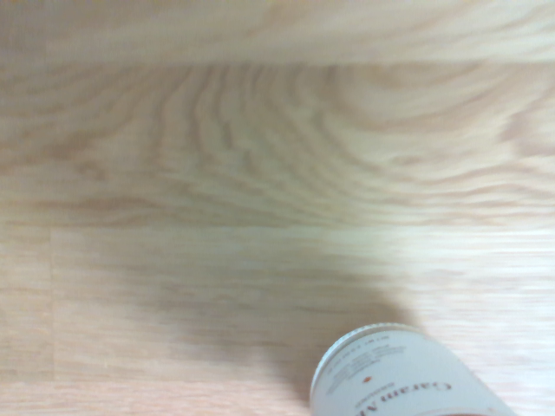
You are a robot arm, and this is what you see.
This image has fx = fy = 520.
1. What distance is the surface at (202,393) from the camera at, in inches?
Its depth is about 7.1 in.
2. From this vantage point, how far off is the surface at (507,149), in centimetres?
The depth is 16.9 cm.
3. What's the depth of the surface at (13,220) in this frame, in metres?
About 0.178 m from the camera.
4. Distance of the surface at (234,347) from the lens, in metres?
Somewhere near 0.179 m.
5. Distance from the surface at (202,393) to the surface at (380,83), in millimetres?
Just about 119 mm.
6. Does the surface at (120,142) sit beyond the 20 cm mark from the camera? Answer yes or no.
no
